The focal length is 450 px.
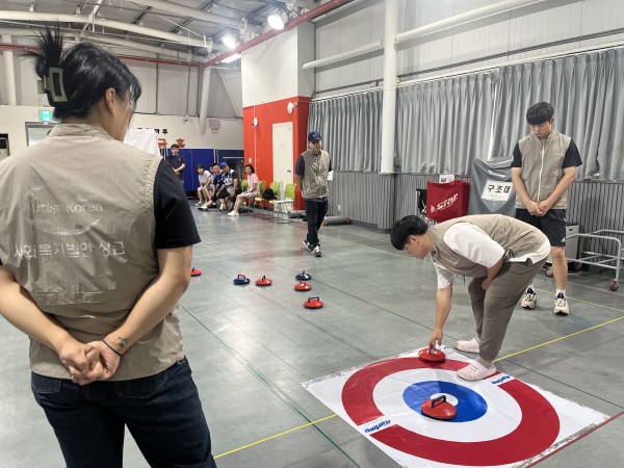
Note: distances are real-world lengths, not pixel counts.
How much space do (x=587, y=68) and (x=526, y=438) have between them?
4.85 m

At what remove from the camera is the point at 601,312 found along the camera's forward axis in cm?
388

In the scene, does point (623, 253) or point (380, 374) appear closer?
point (380, 374)

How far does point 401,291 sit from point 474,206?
7.56 ft

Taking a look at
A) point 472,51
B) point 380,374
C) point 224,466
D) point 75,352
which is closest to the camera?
point 75,352

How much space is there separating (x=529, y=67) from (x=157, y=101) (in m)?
11.9

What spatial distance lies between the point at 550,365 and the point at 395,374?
1.02m

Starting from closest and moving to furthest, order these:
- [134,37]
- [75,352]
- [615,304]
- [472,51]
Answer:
[75,352] → [615,304] → [472,51] → [134,37]

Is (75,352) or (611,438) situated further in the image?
(611,438)

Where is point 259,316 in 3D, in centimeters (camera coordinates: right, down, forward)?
(-44, 70, 383)

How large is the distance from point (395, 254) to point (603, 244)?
8.16 ft

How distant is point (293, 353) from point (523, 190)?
8.04 feet

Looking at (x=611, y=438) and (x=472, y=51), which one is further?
(x=472, y=51)

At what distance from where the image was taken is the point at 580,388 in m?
2.60

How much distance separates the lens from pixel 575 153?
149 inches

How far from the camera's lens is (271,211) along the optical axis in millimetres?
11406

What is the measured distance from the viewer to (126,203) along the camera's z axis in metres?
0.91

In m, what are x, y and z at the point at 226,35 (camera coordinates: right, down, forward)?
(-2.21, -5.10, 11.66)

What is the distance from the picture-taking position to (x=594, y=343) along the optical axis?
3.22m

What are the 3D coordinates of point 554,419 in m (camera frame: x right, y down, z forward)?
(1.22, 0.93, 2.28)

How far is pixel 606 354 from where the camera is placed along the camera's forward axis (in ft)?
10.0

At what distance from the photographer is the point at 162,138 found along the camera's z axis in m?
14.4

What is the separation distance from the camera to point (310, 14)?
9008 mm
